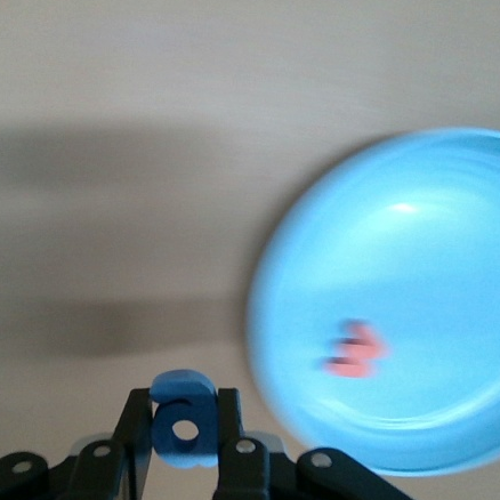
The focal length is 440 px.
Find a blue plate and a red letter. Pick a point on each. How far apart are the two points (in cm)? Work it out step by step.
Blue plate: at (485, 420), depth ~ 26.4 cm
Red letter: at (353, 351), depth ~ 25.3 cm
Offset in the image plane ~ 9.5 cm
Depth offset = 26.4 - 25.3 = 1.1 cm
Straight-line distance = sqrt(offset in the image plane**2 + depth offset**2) = sqrt(9.5**2 + 1.1**2) = 9.6 cm
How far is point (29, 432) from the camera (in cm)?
26.0
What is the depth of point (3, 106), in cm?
21.6
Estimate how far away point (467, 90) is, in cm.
23.2
